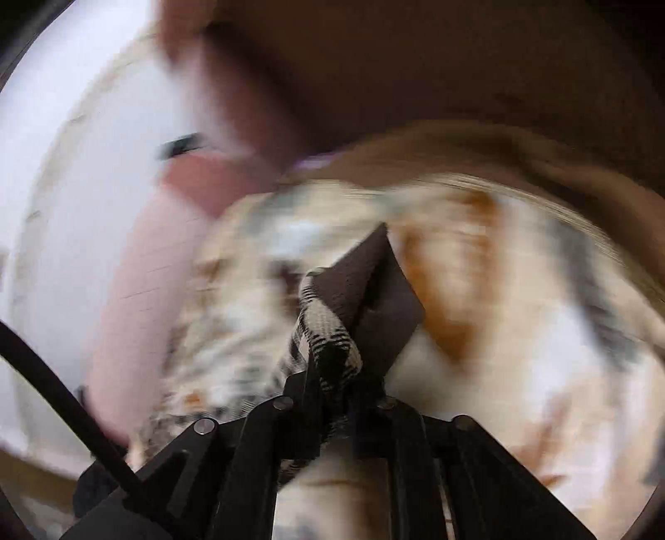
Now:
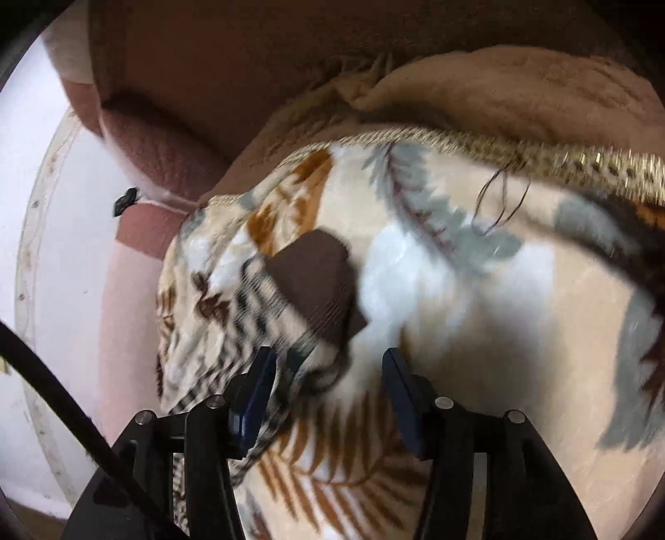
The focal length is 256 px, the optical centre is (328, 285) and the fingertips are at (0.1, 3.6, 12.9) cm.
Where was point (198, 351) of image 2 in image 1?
[255, 346]
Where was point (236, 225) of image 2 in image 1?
[363, 225]
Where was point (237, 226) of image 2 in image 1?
[363, 227]
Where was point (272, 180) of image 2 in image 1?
[422, 194]
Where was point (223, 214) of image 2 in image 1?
[349, 207]
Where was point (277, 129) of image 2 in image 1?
[424, 139]
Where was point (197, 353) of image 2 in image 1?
[254, 348]
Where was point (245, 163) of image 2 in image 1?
[371, 157]
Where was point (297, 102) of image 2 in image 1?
[455, 123]
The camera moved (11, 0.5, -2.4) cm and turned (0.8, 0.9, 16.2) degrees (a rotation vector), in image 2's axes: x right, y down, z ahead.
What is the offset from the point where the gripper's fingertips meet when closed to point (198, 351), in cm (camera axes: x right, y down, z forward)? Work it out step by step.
Same point in image 1: (255, 346)
Lens distortion: too large to triangulate
Depth ~ 30.7 cm
Right of the camera ~ -17.7 cm
Down from the camera ~ 8.9 cm
Offset = (right, down, depth) - fingertips = (-17.7, 8.9, 30.7) - (0.1, 3.6, 12.9) = (-17.8, 5.3, 17.8) cm
If I closed now, would that point be between the fingertips? no
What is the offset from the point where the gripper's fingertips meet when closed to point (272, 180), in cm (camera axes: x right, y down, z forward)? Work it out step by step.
Same point in image 1: (422, 194)
Lens distortion: too large to triangulate
Depth ~ 22.5 cm
Right of the camera ~ -5.4 cm
Down from the camera ~ -10.1 cm
Offset = (right, down, depth) - fingertips = (-5.4, -10.1, 22.5) - (0.1, 3.6, 12.9) = (-5.5, -13.7, 9.6) cm
If I closed now, would that point be between the fingertips? no
